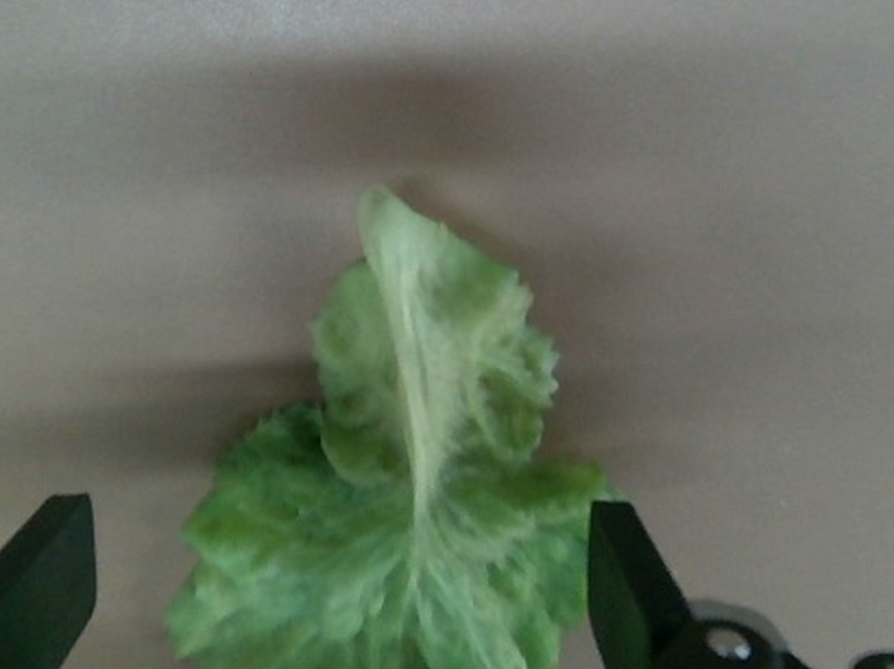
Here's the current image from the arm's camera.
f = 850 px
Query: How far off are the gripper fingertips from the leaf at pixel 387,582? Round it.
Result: My estimate: 7 cm.
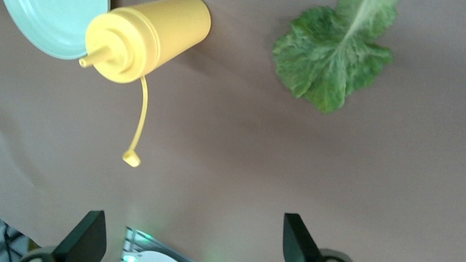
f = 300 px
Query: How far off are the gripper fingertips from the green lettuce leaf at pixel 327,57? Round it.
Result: My estimate: 26 cm.
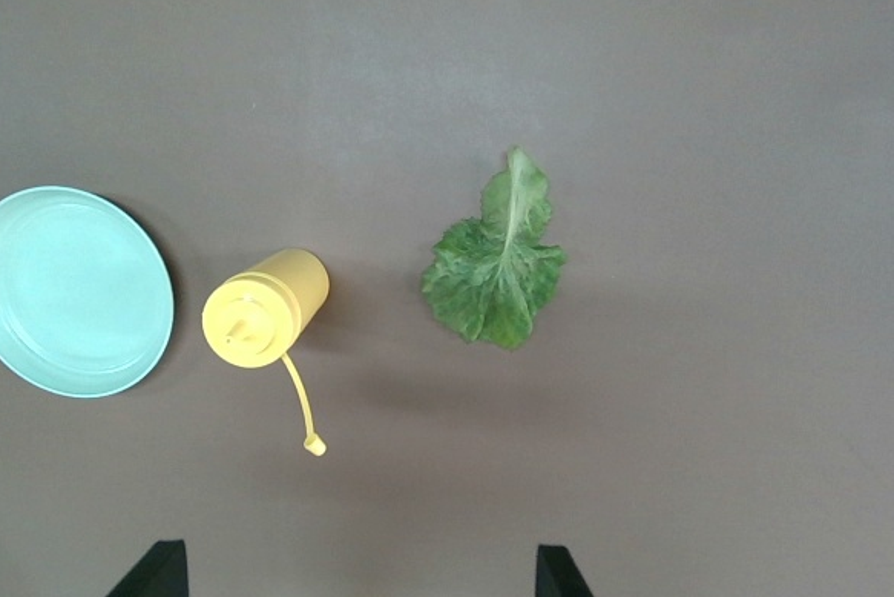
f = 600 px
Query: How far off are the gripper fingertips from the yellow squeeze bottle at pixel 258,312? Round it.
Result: My estimate: 25 cm.
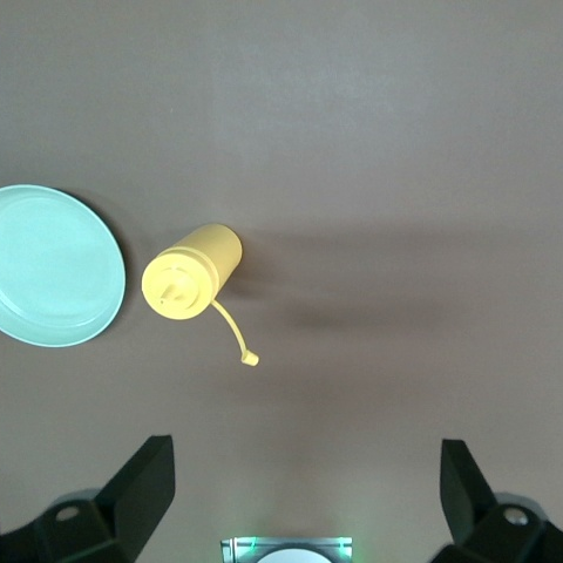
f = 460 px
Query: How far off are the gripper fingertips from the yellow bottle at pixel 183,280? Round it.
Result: My estimate: 26 cm.
